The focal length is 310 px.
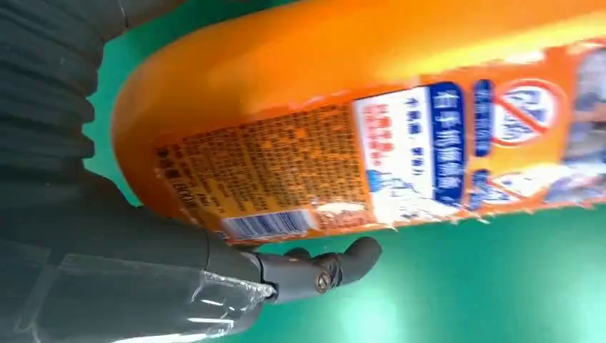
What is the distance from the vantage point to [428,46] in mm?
85

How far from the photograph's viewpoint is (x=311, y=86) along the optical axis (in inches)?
3.67

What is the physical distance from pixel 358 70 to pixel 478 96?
0.036m

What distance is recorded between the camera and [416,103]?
0.302ft

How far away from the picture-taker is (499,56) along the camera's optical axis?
8.3cm

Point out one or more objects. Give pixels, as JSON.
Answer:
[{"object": "bottle", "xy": [371, 129]}]

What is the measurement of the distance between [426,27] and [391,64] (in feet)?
0.043

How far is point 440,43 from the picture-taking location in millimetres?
84

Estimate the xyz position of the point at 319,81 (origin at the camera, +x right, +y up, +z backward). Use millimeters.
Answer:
(5, 28, -93)

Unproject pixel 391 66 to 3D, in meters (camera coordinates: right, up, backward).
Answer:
(0.025, 0.030, -0.088)

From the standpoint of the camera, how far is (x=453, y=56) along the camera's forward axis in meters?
0.084

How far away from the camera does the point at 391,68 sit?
8.8cm

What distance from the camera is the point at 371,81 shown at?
9.0 centimetres
